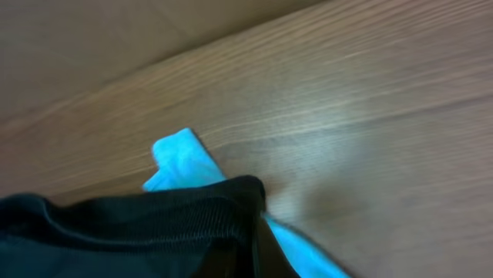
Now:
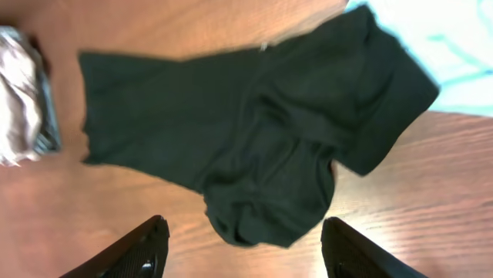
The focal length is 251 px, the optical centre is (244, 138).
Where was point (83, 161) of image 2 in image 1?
out of view
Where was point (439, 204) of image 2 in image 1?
out of view
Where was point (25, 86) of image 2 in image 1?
out of view
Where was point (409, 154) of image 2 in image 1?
out of view
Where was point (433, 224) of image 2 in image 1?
out of view
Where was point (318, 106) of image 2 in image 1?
out of view
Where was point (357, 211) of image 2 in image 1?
out of view
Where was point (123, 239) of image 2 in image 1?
on the gripper
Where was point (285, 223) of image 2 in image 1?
out of view
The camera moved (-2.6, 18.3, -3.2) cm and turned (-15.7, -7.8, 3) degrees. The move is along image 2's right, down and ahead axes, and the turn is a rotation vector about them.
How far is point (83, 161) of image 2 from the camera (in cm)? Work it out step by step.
Match in image 1: out of view, so can't triangulate
Depth ≈ 57.8 cm
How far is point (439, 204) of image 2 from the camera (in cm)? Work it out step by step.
Match in image 1: out of view, so can't triangulate
Depth ≈ 31.1 cm
